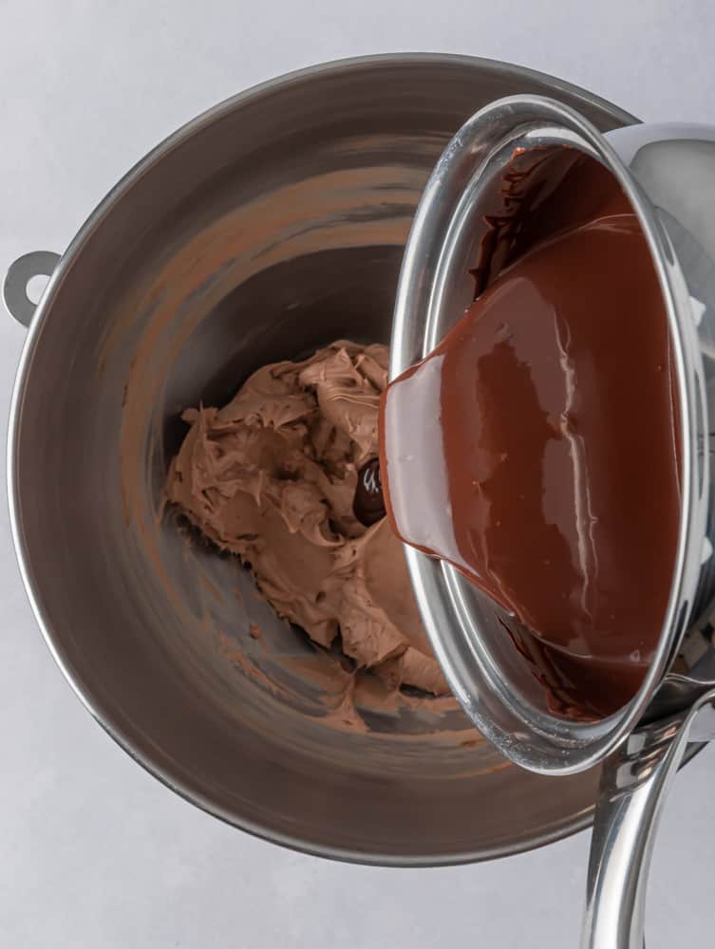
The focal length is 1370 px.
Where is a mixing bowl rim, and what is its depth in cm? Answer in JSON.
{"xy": [18, 405], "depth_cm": 36.9}
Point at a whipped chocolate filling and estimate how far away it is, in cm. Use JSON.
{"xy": [309, 506], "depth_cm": 42.3}
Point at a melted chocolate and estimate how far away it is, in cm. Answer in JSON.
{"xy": [552, 448], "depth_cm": 32.6}
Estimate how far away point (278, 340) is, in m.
0.43
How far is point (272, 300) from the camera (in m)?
0.42
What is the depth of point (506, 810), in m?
0.39
